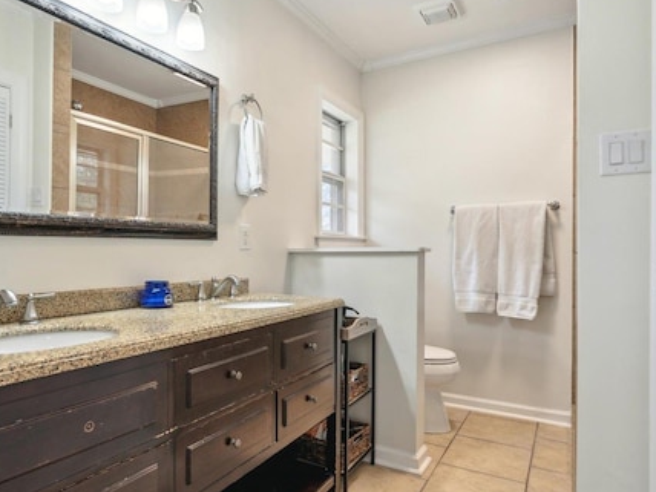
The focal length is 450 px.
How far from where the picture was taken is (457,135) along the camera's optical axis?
3.19 metres

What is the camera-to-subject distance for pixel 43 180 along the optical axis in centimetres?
138

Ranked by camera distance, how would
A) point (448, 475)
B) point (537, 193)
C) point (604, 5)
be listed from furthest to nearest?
point (537, 193) → point (448, 475) → point (604, 5)

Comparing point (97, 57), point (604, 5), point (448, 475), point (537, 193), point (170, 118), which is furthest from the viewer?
point (537, 193)

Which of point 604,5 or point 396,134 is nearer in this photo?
point 604,5

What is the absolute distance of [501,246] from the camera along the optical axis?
114 inches

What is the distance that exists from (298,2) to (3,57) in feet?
5.91

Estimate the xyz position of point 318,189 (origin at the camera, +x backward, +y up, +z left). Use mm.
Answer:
(-2885, 357, 69)

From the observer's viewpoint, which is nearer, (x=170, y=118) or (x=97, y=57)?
(x=97, y=57)

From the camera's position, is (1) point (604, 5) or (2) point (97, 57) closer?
(1) point (604, 5)

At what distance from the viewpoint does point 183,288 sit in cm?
186

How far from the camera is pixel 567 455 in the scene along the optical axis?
7.98 ft

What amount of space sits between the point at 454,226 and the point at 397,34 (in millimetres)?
1327

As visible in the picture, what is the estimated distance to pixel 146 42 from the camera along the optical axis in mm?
1747

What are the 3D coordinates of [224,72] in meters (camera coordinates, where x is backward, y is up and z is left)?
(-2.14, 0.81, 0.49)

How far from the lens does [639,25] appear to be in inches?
48.3

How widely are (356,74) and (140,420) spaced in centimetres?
305

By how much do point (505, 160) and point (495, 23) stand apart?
846 millimetres

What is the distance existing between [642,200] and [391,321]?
49.7 inches

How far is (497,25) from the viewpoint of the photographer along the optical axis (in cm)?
295

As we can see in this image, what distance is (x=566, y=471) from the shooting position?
2.25m

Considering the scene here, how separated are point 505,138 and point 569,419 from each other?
1.81 m

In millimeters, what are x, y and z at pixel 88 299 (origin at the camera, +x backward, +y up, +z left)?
(-1481, -180, 804)
